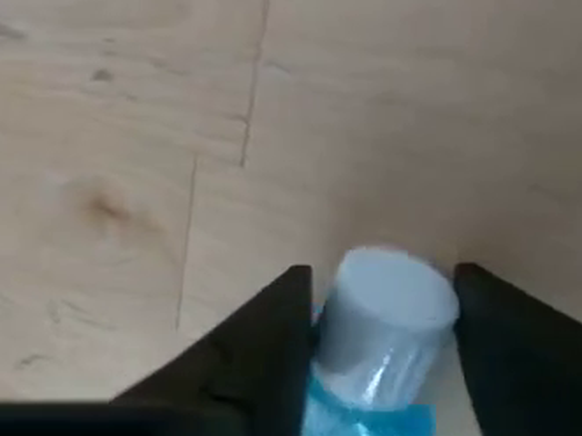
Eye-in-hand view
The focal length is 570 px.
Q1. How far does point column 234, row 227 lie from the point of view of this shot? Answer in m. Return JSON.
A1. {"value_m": 0.121}

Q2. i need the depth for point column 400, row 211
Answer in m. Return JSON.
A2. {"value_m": 0.104}

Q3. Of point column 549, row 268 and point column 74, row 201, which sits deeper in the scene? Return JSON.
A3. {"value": "point column 74, row 201"}

